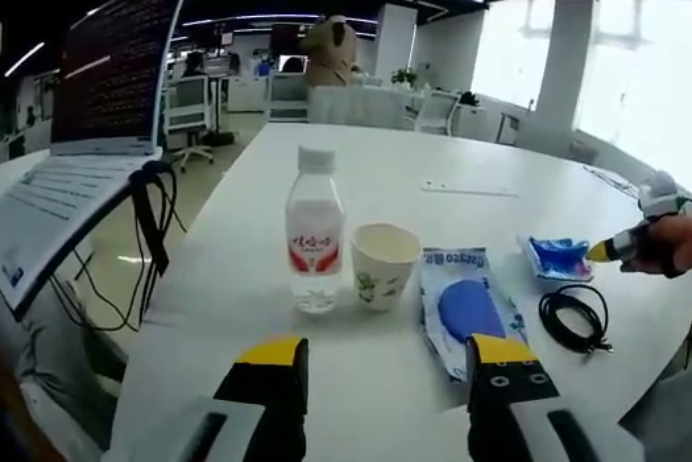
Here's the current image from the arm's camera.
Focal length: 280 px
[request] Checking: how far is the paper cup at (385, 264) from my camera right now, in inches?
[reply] about 10.2 in
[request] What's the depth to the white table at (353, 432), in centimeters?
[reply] about 17.8 cm
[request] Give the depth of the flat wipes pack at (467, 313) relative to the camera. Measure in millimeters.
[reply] about 302 mm
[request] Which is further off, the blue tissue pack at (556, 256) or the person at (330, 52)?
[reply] the person
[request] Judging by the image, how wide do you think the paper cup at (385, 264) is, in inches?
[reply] about 2.4 in
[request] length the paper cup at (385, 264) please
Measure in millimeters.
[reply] about 97 mm
